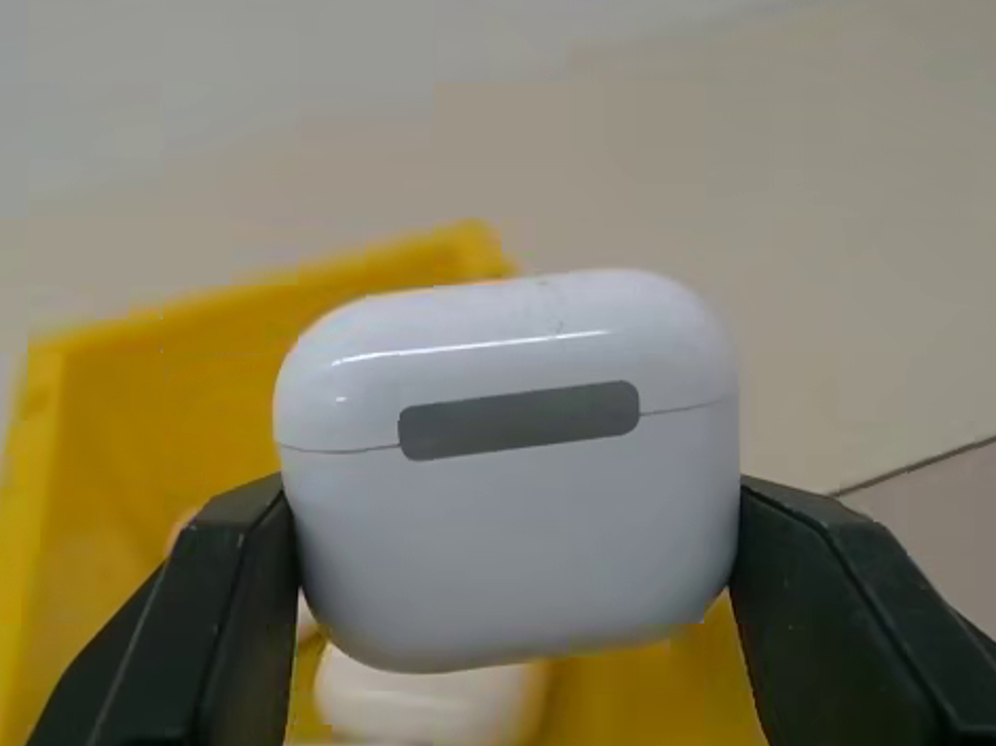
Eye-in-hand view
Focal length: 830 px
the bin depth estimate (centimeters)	19.7
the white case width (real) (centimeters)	4.9
